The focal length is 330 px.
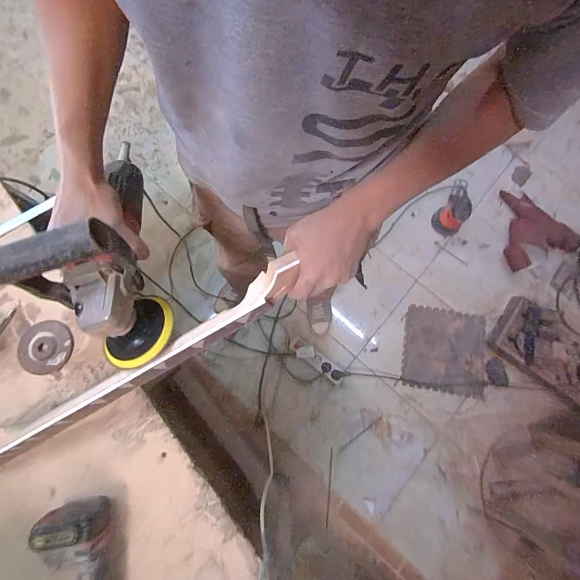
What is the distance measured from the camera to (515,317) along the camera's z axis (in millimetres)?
1269

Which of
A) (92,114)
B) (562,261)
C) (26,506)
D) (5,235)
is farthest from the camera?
(562,261)

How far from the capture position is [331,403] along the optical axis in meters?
1.23

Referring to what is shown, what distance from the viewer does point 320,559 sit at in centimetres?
111.6

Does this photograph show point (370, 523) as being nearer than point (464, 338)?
Yes

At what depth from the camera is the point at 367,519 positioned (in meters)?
1.16

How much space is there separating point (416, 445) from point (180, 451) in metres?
0.96

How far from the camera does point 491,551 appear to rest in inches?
44.46

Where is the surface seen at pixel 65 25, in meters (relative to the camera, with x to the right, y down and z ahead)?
(-0.226, -0.266, 0.312)

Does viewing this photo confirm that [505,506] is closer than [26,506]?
No

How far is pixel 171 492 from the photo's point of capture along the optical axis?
0.52 metres

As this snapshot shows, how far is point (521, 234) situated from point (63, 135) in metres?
1.58

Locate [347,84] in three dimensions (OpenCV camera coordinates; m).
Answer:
(0.038, -0.137, 0.213)

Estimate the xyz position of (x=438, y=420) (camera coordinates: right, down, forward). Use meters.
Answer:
(0.533, 0.464, 1.231)

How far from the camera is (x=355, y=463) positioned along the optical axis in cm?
120.4

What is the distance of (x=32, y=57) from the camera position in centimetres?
145.0

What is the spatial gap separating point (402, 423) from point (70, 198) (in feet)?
4.05

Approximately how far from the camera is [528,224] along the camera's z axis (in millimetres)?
1377

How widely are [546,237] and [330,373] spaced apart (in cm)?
103.4

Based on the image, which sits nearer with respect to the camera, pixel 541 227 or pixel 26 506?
pixel 26 506

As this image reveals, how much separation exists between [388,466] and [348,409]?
22.9 cm

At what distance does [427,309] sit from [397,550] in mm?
817

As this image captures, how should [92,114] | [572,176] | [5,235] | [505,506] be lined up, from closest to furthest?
[92,114]
[5,235]
[505,506]
[572,176]
